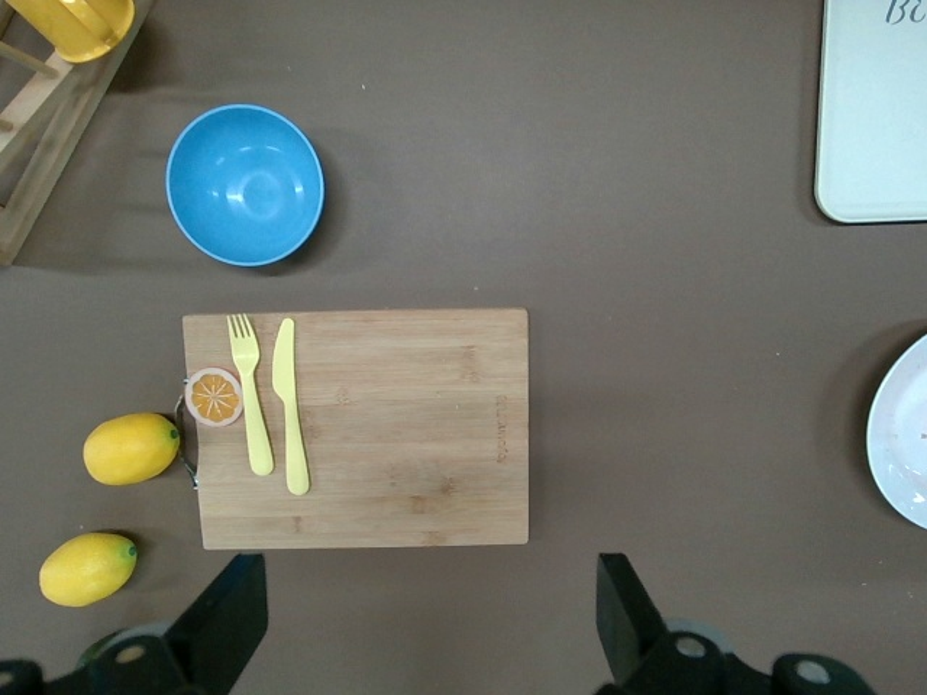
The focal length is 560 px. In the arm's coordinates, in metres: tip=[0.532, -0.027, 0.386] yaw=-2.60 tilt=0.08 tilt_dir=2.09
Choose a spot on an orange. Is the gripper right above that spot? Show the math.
Orange: pixel (213, 391)
Going straight down, the gripper lands at: (458, 351)
Offset right in the image ≈ -0.237 m
Offset up in the image ≈ -0.034 m
Image right, in the arm's axes = (cos(yaw), sin(yaw)) = (cos(-2.60), sin(-2.60)) = (-0.857, -0.516)
Image up, in the arm's axes = (-sin(yaw), cos(yaw)) = (0.516, -0.857)
Move = offset right × image right + offset up × image up = -0.237 × (-0.857, -0.516) + (-0.034) × (0.516, -0.857) = (0.186, 0.151) m
New position = tip + move = (0.532, -0.027) + (0.186, 0.151) = (0.718, 0.124) m
Length of the move = √(0.186² + 0.151²) = 0.240 m
Lined up (within 0.02 m)? 0.240 ≥ 0.02, so no
